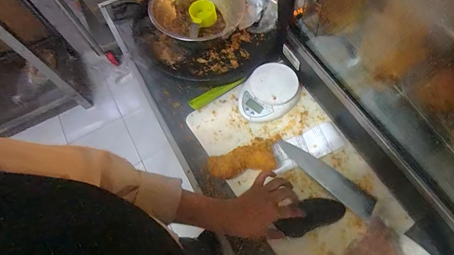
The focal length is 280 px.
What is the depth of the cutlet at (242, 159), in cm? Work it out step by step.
Edge pixels: (206, 167), (274, 153)
Physical span ≈ 13.7 cm
Span in the image = √((274 - 206)² + (167 - 153)²) = 69 px
Distance from the camera = focal length · physical span / span in the image = 280 · 13.7 / 69 = 55.6 cm
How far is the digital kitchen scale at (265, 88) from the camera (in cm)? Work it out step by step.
Edge pixels: (239, 92), (300, 92)
Physical span ≈ 13.5 cm
Span in the image = 300 - 239 = 61 px
Distance from the camera = focal length · physical span / span in the image = 280 · 13.5 / 61 = 62.0 cm
